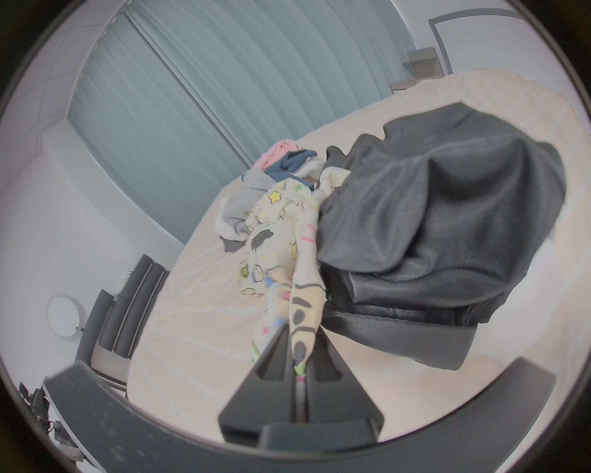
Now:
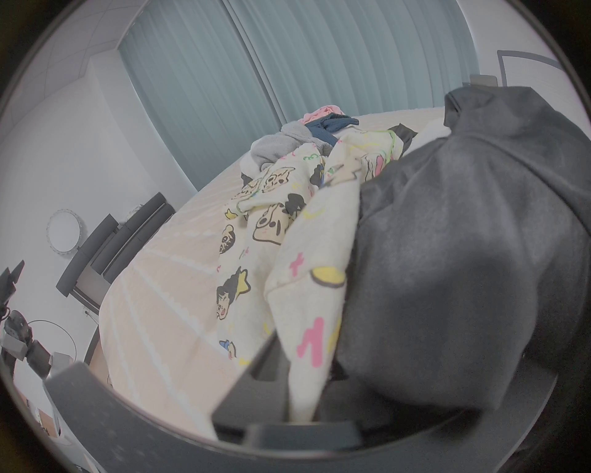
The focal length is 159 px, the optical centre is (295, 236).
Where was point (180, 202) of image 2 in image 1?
[168, 259]
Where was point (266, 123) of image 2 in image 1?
[227, 161]
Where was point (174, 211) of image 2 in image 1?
[164, 269]
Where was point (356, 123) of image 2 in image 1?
[314, 154]
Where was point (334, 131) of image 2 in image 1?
[295, 169]
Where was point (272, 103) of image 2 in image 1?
[228, 140]
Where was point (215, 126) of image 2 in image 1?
[181, 176]
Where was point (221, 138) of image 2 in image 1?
[190, 186]
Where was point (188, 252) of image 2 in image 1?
[195, 332]
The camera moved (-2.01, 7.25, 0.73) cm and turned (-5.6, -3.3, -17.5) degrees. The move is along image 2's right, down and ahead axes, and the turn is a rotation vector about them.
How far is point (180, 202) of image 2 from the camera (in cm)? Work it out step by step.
Match in image 1: (168, 259)
Lens distortion: too large to triangulate
Depth by eye ≈ 185.8 cm
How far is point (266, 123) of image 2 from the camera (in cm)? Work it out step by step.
Match in image 1: (227, 161)
Lens distortion: too large to triangulate
Depth by eye ≈ 125.6 cm
